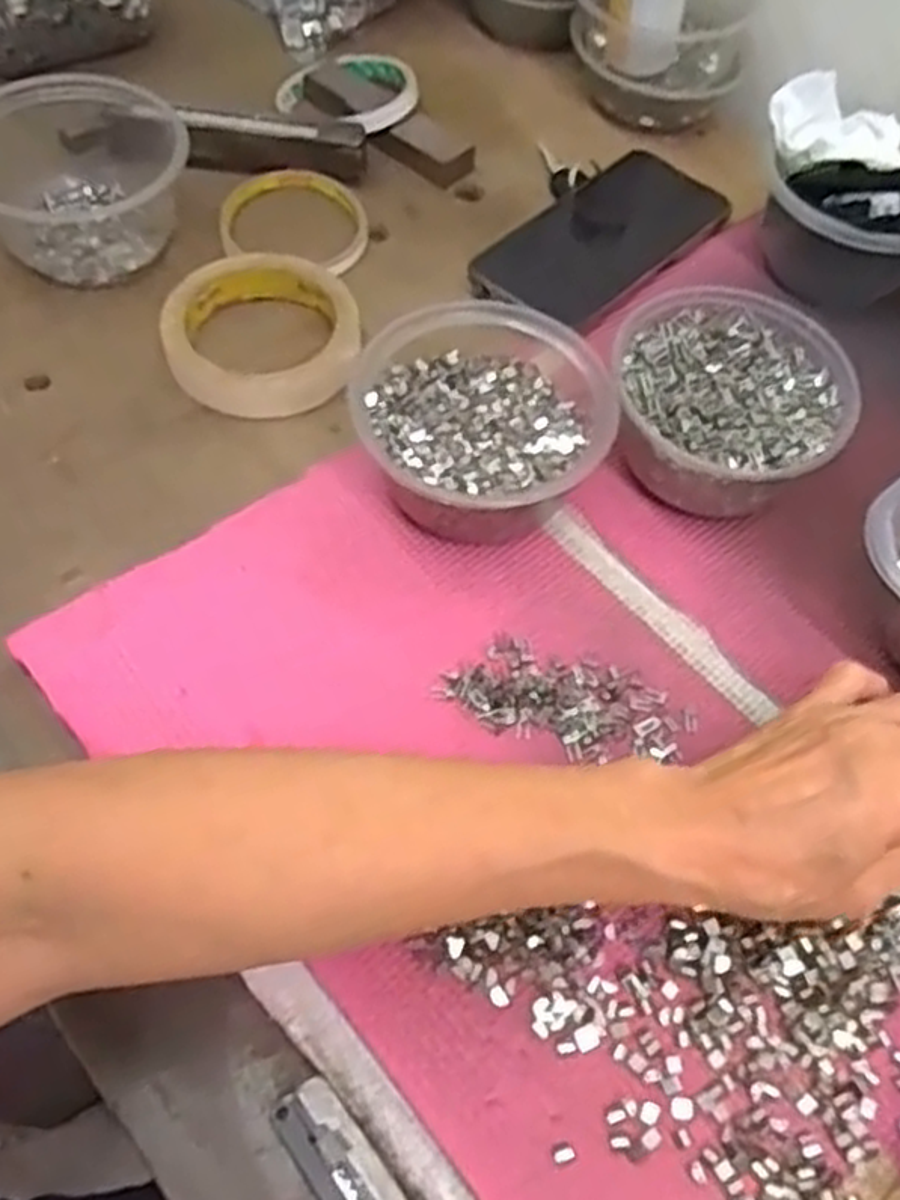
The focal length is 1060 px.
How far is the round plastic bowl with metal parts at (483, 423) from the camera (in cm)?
49.3
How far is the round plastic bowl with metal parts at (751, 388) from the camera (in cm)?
51.6
